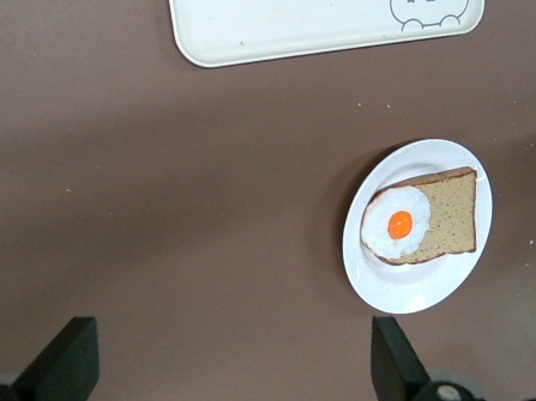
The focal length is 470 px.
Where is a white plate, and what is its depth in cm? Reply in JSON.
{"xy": [407, 289], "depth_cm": 58.9}
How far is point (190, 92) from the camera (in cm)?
45.7
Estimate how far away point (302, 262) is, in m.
0.546
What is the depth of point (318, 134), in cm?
52.1
